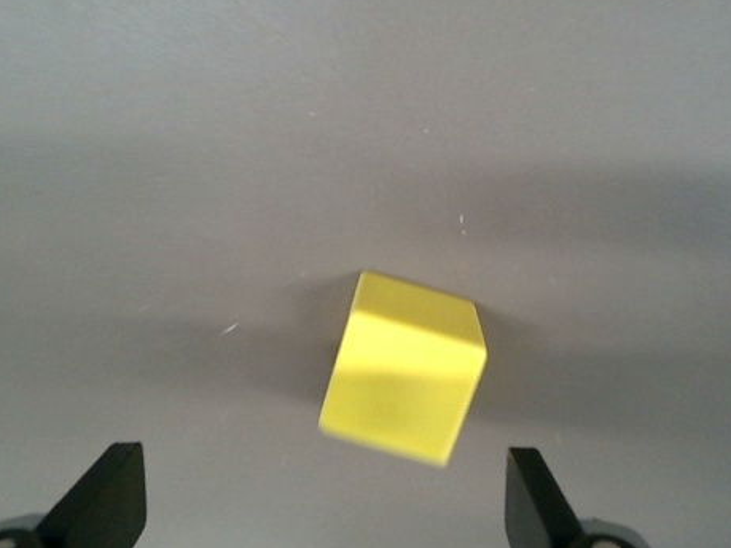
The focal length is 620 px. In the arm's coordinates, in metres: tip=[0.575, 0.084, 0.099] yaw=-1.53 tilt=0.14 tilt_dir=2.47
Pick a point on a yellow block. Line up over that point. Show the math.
Yellow block: pixel (403, 368)
Going straight down, the gripper lands at: (354, 369)
Offset right in the picture ≈ 0.017 m
Offset up in the picture ≈ 0.000 m
Picture right, in the arm's axes = (cos(yaw), sin(yaw)) = (cos(-1.53), sin(-1.53)) = (0.041, -0.999)
Picture up, in the arm's axes = (-sin(yaw), cos(yaw)) = (0.999, 0.041)
Move = offset right × picture right + offset up × picture up = 0.017 × (0.041, -0.999) + 0.000 × (0.999, 0.041) = (0.001, -0.017) m
New position = tip + move = (0.575, 0.084) + (0.001, -0.017) = (0.576, 0.067) m
Length of the move = √(0.001² + (-0.017)²) = 0.017 m
Lined up before moving (within 0.02 m)? 0.017 < 0.02, so yes
